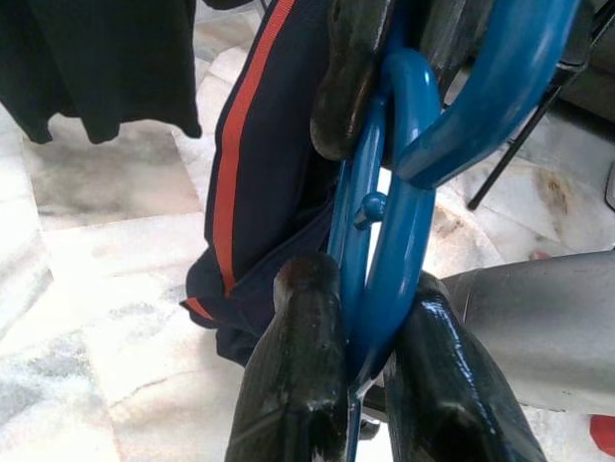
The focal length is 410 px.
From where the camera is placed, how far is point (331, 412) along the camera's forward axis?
5.7 centimetres

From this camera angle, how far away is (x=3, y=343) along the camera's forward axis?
0.714 meters

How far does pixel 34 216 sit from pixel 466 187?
1.105 metres

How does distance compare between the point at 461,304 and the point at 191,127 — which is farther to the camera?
the point at 191,127

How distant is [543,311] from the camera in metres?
0.250

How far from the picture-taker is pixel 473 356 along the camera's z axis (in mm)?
63

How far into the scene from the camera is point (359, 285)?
3.09 inches

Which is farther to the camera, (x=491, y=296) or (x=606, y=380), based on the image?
(x=491, y=296)

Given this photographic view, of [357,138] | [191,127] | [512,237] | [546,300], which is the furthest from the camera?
[512,237]

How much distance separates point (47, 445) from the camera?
2.143 feet

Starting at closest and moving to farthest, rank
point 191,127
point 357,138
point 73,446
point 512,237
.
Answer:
point 357,138
point 73,446
point 191,127
point 512,237

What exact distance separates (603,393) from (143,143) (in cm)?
97.8

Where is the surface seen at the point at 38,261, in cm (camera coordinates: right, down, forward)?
(-52.7, 6.0, 79.5)

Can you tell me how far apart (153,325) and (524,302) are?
0.685m

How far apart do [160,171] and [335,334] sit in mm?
955

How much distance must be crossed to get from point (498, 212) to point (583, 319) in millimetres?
1025

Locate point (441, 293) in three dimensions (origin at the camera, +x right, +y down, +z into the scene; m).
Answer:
(0.024, 0.011, 0.072)

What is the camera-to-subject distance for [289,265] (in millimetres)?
82

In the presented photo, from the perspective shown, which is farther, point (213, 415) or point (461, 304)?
point (213, 415)

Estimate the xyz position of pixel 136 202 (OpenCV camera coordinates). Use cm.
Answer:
(-37.5, -6.2, 89.4)

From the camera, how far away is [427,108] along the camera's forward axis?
0.069 metres

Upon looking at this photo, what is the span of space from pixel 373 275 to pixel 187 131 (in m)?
0.896

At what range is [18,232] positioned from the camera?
0.817m
